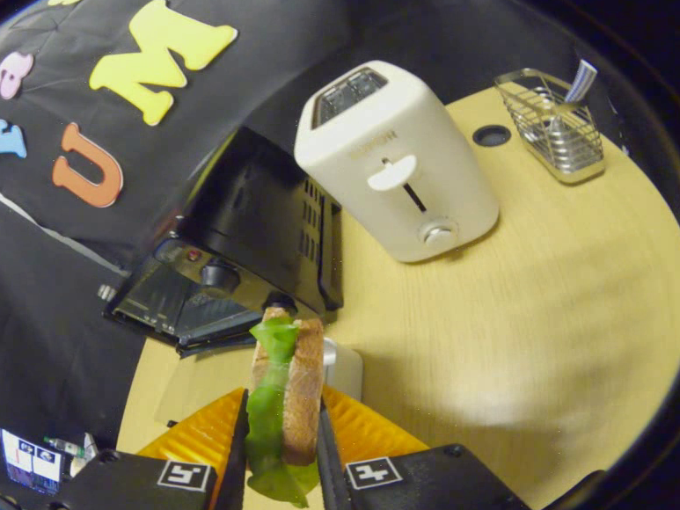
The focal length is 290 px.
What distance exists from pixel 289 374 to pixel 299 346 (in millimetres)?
16

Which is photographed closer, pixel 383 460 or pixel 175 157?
pixel 383 460

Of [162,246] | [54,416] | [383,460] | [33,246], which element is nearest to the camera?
[383,460]

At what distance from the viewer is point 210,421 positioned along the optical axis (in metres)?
0.088

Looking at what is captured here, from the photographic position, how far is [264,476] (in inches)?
3.14

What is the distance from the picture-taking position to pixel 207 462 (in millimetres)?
59

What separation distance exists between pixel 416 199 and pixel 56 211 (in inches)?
52.01

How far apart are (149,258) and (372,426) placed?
237 millimetres

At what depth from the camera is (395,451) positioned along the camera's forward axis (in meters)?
0.075

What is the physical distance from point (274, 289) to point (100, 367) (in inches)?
47.59

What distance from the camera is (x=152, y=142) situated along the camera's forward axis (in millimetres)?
566

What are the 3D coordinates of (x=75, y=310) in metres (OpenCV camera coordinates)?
(-1.037, 0.236, 0.733)

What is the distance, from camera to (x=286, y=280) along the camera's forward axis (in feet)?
0.829

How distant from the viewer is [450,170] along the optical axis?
0.205 m

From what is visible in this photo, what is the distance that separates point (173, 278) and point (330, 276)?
1.039ft

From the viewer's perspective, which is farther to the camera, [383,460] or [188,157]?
[188,157]

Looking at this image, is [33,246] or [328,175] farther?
[33,246]

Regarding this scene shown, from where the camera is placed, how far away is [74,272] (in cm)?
81.3

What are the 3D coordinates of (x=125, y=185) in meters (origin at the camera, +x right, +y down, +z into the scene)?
(-0.650, -0.274, 0.675)

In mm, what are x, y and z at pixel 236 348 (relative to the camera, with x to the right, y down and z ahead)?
(-161, 170, 405)

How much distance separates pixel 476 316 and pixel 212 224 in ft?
0.791

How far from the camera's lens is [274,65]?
0.437 meters

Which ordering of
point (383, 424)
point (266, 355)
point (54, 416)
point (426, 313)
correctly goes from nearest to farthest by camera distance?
1. point (383, 424)
2. point (266, 355)
3. point (426, 313)
4. point (54, 416)
